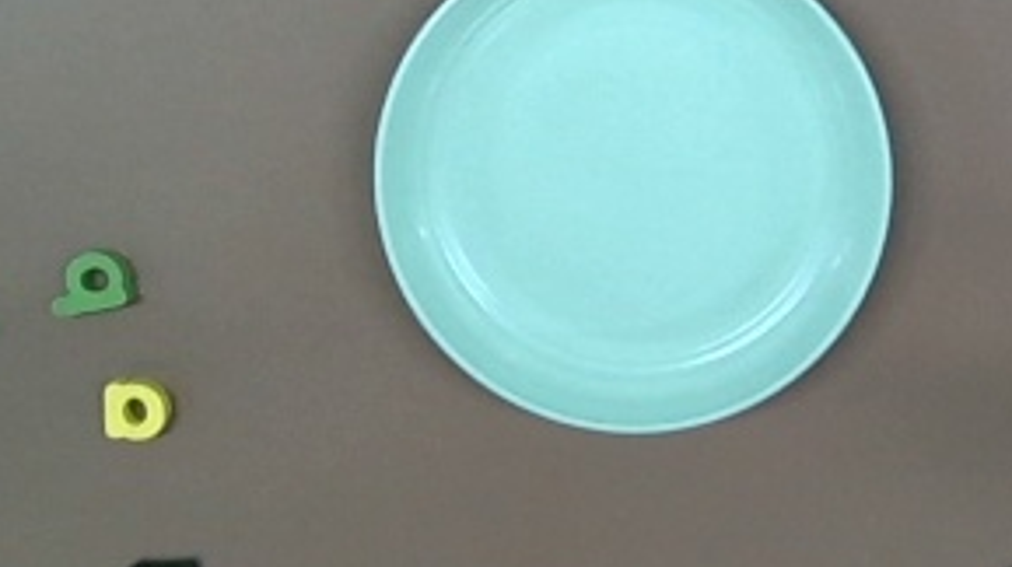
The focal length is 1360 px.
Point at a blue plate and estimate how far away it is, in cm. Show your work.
Position in the image: (632, 134)
Opposite edges: (376, 180), (891, 180)
Span in the image = 891 − 376 = 515 px
Actual span ≈ 19.8 cm
Distance = focal length × actual span / span in the image = 1360 × 19.8 / 515 = 52.3 cm
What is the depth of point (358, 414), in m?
0.561
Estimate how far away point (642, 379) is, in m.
0.546
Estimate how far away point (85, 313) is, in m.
0.554
